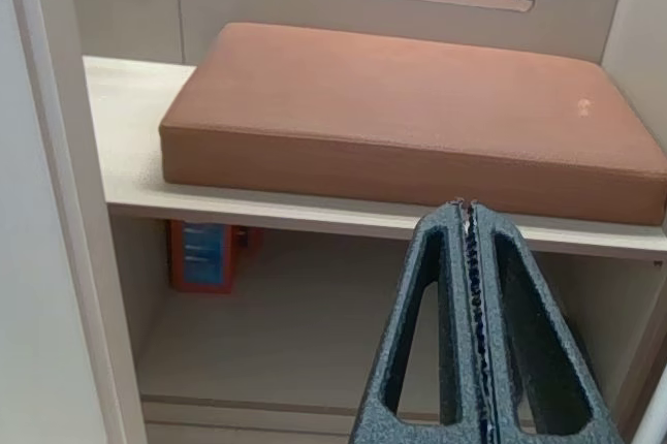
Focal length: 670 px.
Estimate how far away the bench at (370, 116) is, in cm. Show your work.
Real span ≈ 67.1 cm
Opposite edges: (175, 99), (656, 143)
Span in the image = √((656 - 175)² + (143 - 99)²) = 483 px
Distance = focal length · real span / span in the image = 670 · 67.1 / 483 = 93.1 cm
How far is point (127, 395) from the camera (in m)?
0.703
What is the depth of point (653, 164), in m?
0.897
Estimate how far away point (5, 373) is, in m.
0.687
